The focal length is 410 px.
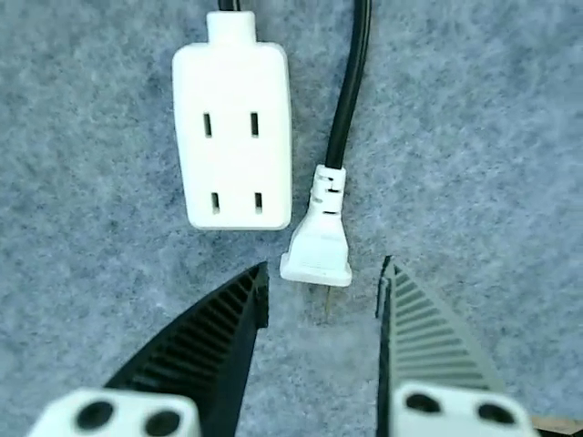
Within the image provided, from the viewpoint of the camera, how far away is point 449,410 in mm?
71

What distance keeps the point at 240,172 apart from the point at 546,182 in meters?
0.098

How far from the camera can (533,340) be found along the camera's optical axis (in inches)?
6.52

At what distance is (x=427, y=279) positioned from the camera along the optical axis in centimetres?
15.1

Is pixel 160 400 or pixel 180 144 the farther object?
pixel 180 144

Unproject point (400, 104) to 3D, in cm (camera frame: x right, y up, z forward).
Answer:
(3.2, 3.4, 12.2)

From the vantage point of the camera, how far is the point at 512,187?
0.437ft

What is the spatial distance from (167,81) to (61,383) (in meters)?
0.140

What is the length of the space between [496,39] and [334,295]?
0.097 metres

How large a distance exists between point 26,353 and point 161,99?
0.410 feet

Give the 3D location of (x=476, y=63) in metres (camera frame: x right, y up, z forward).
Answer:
(0.052, 0.044, 0.116)

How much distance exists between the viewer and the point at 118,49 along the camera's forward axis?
115 mm

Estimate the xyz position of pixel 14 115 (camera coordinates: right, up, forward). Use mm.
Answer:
(-83, 31, 123)

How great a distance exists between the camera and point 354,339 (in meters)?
0.165

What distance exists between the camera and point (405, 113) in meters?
0.123

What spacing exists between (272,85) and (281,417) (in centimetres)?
15.0

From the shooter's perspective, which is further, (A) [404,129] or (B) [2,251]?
(B) [2,251]

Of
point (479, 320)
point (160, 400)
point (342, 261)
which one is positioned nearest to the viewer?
point (160, 400)

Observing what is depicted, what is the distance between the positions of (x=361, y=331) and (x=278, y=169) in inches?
3.34

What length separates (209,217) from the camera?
117 mm

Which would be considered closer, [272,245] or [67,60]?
[67,60]

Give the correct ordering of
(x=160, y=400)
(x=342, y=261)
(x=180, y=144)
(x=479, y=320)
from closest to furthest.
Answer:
(x=160, y=400) < (x=180, y=144) < (x=342, y=261) < (x=479, y=320)

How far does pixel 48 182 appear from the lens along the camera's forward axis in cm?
13.3
